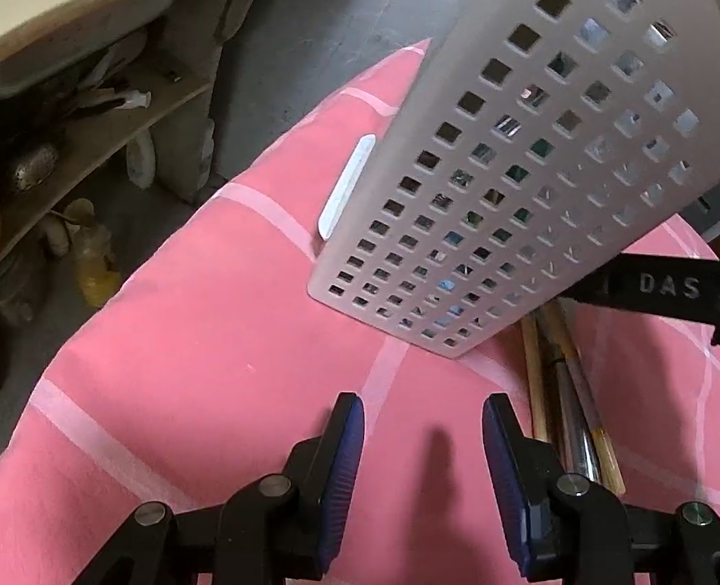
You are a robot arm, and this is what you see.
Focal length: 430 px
The spot at pixel [359, 181] is at a depth of 11.6 centimeters.
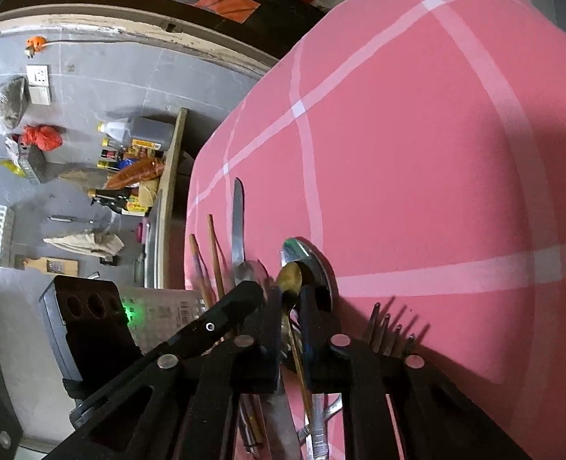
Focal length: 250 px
The spot at pixel [415, 255] is at a depth of 6.1 centimeters.
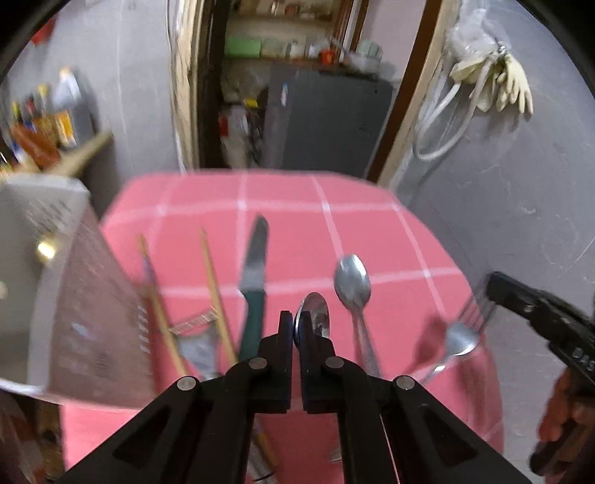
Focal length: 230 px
The spot at pixel [277, 140] is at a depth of 106.5 centimeters.
